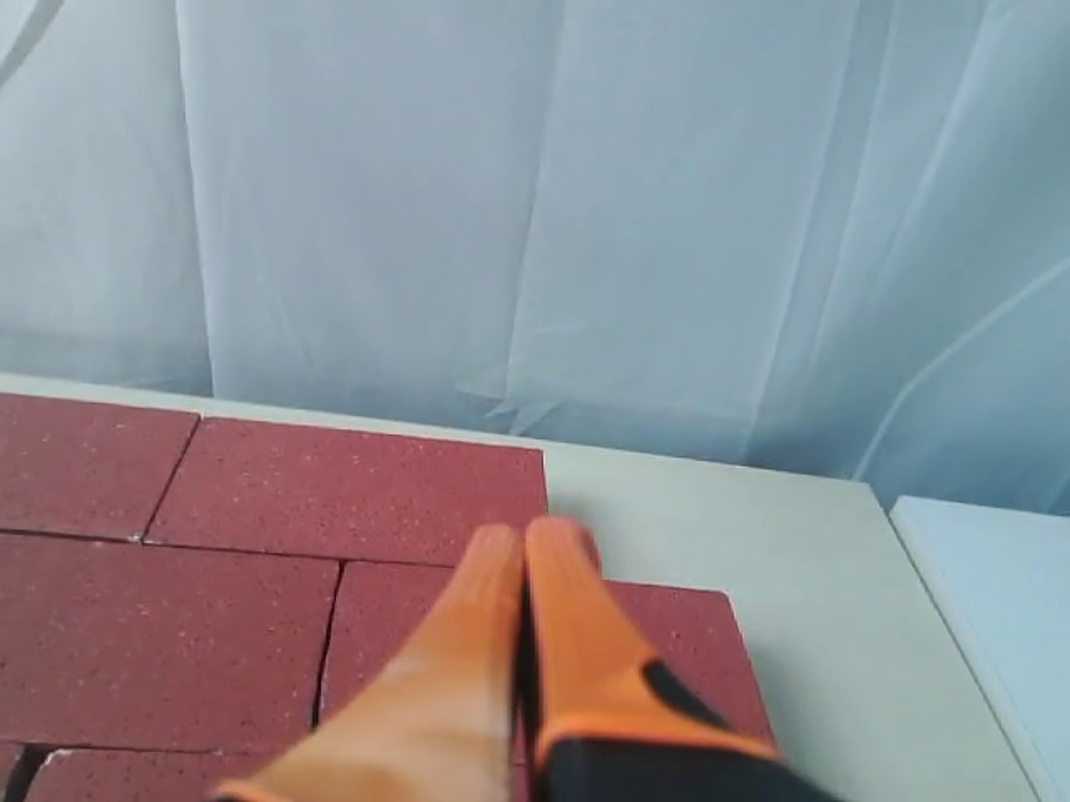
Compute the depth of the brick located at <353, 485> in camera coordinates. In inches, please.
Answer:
21.2 inches
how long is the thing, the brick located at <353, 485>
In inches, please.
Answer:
9.2 inches
